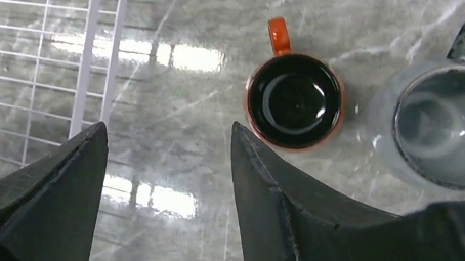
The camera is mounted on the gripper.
Looking down from my wrist, is the red-brown mug at x=293, y=100 off to my left?
Answer: no
Going 30 centimeters along the direction the fingers point: short of the red-brown mug at x=293, y=100 still?
Answer: no
Relative to my gripper, is the grey mug at x=445, y=127 on the left or the right?
Answer: Right, that's it.
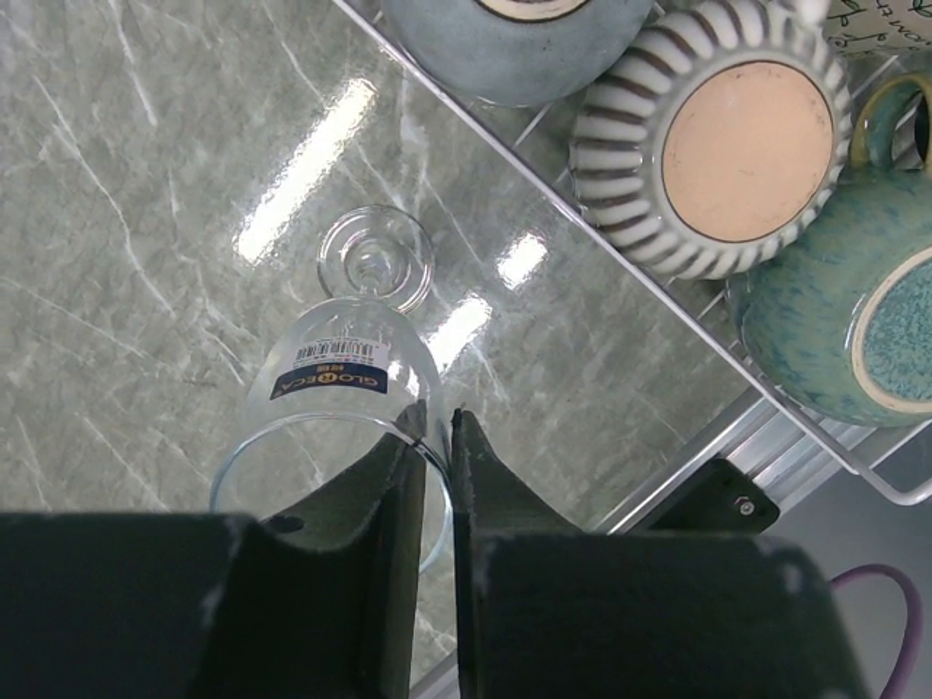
Looking down from my wrist, is the ribbed cup at x=721, y=139 off to my left?
Answer: no
Going 5 centimeters along the direction the fingers point: short of the ribbed cup at x=721, y=139 still?
Answer: yes
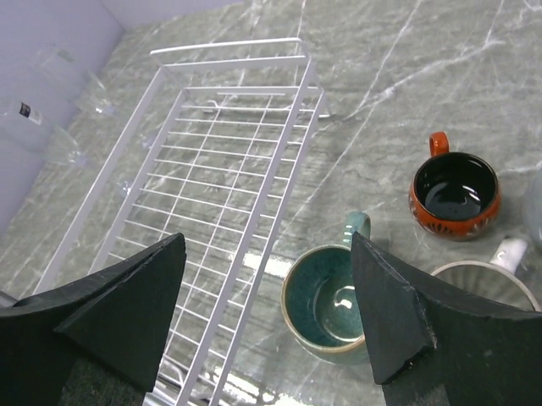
Looking down from my wrist, is the teal mug at x=326, y=304 off to my left?
Answer: no
Going 3.9 centimeters along the direction the fingers point: short of the teal mug at x=326, y=304 still?
Answer: yes
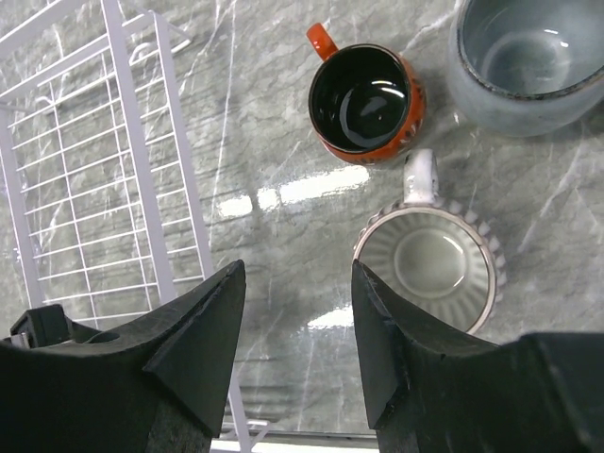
Looking down from my wrist, is the grey mug at x=524, y=57 off to my left?
Answer: no
Going 30 centimeters along the direction the fingers point: short of the grey mug at x=524, y=57 still?
Answer: no
